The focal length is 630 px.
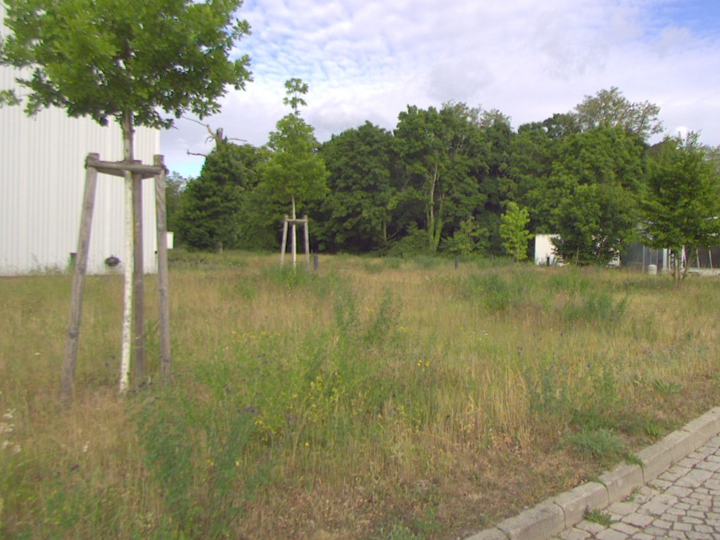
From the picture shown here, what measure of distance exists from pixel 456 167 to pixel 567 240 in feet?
119

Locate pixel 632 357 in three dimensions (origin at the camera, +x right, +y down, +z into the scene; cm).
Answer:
(338, 105, 754)

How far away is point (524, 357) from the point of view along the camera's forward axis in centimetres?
728

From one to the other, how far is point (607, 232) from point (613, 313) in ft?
89.6

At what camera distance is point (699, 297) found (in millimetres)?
14259

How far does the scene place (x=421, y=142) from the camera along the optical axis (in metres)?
68.8

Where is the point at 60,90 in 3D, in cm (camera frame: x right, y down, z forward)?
(-252, -147, 566)

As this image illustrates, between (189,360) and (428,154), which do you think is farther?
(428,154)

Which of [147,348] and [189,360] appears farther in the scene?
[189,360]

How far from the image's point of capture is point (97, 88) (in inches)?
224

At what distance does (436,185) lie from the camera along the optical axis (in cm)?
7510

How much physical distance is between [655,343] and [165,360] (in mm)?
6766

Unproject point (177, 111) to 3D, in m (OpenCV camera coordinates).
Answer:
(-1.85, -1.57, 6.72)

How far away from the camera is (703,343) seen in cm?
787

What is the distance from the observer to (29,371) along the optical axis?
652cm

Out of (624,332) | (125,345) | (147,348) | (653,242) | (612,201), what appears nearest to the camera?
(125,345)

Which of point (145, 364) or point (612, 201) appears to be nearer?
point (145, 364)

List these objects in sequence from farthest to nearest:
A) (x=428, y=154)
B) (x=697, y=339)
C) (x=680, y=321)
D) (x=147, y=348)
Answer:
(x=428, y=154)
(x=680, y=321)
(x=697, y=339)
(x=147, y=348)

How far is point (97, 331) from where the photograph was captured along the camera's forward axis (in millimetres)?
9041

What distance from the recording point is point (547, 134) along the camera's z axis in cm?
6225

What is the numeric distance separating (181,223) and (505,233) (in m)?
43.1

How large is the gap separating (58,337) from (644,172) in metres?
15.5

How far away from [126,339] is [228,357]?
1621 millimetres
